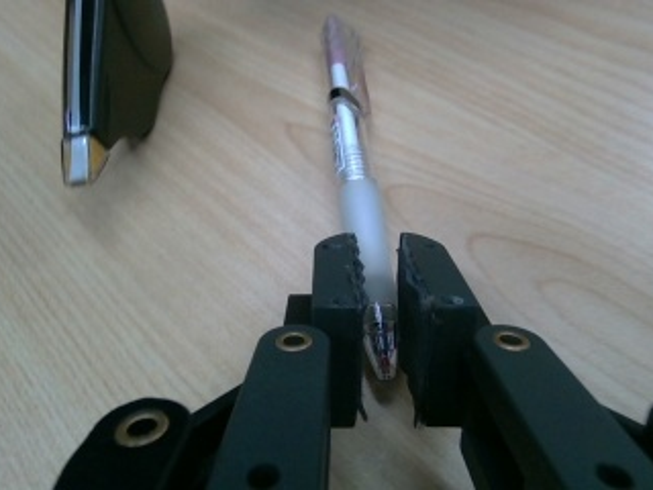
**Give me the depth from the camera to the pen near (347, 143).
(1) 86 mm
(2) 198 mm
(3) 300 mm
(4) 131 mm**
(4)

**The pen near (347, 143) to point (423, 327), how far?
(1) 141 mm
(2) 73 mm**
(2)

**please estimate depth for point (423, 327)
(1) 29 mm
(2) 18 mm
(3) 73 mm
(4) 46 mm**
(3)

